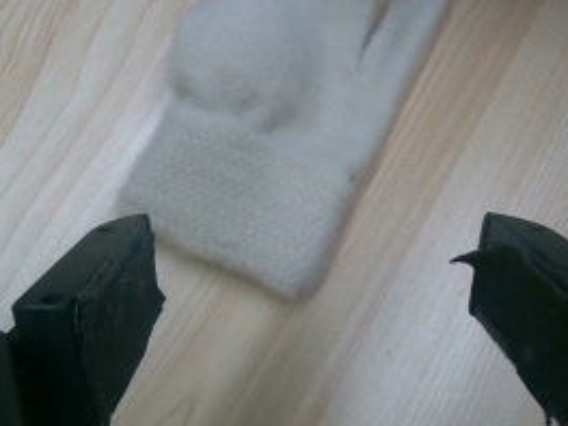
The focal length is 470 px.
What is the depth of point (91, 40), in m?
0.198
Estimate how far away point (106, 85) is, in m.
0.191
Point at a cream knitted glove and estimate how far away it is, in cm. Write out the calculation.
Pixel: (290, 63)
Edges: (168, 54), (376, 151)
Span in pixels = √((376 - 168)² + (151 - 54)²) = 230 px
Actual span ≈ 8.9 cm
Depth = focal length × actual span / span in pixels = 470 × 8.9 / 230 = 18.2 cm
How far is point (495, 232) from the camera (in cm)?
9.7
